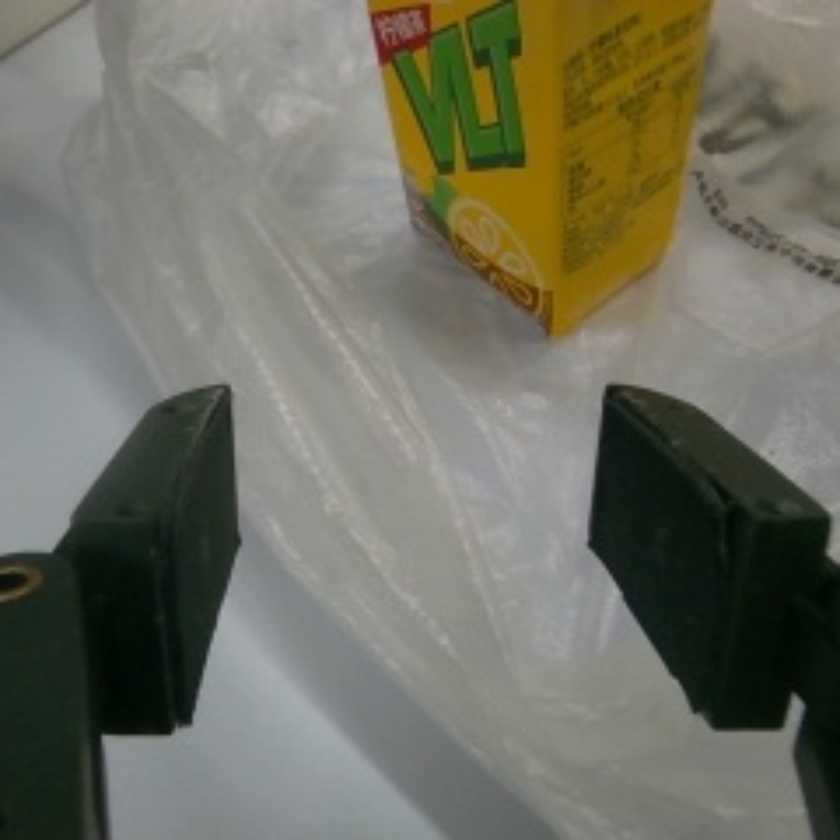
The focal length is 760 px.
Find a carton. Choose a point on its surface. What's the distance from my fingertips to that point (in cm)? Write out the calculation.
Where the fingertips would meet: pixel (433, 464), depth ≈ 11.2 cm
Carton: pixel (544, 145), depth ≈ 15.0 cm
Forward = object depth − fingertip depth = 15.0 − 11.2 = 3.8 cm
Right of the fingertips ≈ 2.5 cm
Down from the fingertips ≈ -6.1 cm
Distance = √(forward² + right² + down²) = √(3.8² + 2.5² + (-6.1)²) = 7.6 cm
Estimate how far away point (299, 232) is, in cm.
23.7
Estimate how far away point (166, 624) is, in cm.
7.2
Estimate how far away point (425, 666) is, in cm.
15.4
